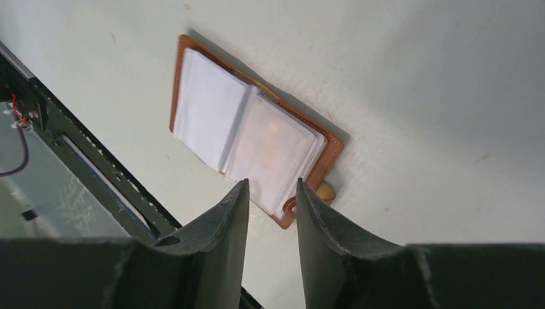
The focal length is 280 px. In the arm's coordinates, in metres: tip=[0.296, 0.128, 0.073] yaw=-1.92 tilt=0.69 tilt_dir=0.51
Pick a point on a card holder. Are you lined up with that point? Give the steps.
Card holder: at (333, 147)
Spot straight below the gripper: (314, 148)
Error right in the image: about 0.012 m
Error up in the image: about 0.002 m
Image right, in the arm's axes = (cos(yaw), sin(yaw)) = (cos(-1.92), sin(-1.92)) = (-0.342, -0.940)
Image up, in the arm's axes = (-sin(yaw), cos(yaw)) = (0.940, -0.342)
Move = error right * image right + error up * image up = 0.012 * (-0.342, -0.940) + 0.002 * (0.940, -0.342) = (-0.002, -0.012) m
Target = tip + move = (0.296, 0.128) + (-0.002, -0.012) = (0.294, 0.116) m
Length of the move = sqrt((-0.002)^2 + (-0.012)^2) = 0.012 m
Lined up (within 0.02 m)? 0.012 < 0.02, so yes
